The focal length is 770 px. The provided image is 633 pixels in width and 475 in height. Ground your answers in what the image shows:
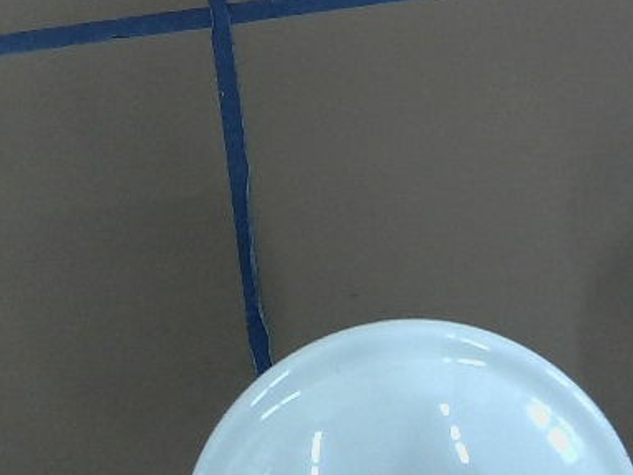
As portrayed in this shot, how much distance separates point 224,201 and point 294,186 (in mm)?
32

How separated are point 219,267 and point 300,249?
0.121ft

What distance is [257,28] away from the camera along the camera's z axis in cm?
35.1

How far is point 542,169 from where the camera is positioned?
339 millimetres

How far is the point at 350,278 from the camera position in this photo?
343 mm

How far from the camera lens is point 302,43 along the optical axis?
349 millimetres

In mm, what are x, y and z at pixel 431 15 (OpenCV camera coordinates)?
(53, -102, 346)

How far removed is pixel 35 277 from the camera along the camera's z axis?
353 mm

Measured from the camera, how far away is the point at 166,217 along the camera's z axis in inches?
13.79

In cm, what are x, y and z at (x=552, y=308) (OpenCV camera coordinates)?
(10.4, 3.1, 33.6)

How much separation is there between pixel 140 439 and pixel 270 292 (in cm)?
8.5

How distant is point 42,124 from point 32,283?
0.07 m

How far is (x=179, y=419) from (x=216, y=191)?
0.332ft

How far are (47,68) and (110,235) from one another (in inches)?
3.24

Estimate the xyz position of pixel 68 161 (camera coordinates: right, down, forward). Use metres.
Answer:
(-0.111, -0.035, 0.354)

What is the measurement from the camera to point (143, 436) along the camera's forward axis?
34.7 centimetres

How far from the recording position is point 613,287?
1.097 ft

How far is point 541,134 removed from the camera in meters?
0.34
